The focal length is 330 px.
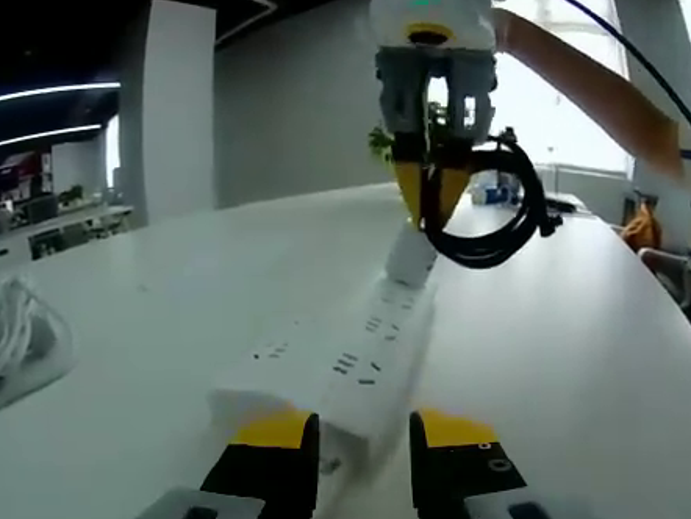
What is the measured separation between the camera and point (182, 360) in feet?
0.679

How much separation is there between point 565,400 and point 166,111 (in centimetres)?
306.1

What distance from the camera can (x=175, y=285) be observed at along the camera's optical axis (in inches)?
14.23

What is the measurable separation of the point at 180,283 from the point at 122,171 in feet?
9.942

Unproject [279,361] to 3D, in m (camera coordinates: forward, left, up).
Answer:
(0.168, 0.036, -0.055)

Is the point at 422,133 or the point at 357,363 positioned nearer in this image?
the point at 357,363

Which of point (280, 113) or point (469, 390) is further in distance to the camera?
point (280, 113)

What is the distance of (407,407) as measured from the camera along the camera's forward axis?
0.164m

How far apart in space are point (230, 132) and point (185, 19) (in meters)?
1.322

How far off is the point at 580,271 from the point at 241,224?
0.669 m

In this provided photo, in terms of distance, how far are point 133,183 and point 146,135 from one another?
47.1 centimetres

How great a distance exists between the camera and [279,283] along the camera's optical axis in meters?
0.363

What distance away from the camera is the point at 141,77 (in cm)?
208.4

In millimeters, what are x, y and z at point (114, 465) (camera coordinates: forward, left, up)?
(107, 114, -101)

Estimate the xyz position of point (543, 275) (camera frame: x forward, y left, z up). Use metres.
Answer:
(0.341, -0.235, -0.020)

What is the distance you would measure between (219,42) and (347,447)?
3.765 meters

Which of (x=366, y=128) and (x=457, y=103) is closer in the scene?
(x=457, y=103)

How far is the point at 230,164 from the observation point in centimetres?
321.1

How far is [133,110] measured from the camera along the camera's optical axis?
7.311 ft

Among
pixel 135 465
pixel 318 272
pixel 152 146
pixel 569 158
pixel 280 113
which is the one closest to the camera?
pixel 135 465

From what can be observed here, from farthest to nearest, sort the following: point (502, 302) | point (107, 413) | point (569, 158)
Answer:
point (569, 158) → point (502, 302) → point (107, 413)

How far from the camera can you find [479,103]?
19.1cm

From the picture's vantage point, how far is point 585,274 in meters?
0.335
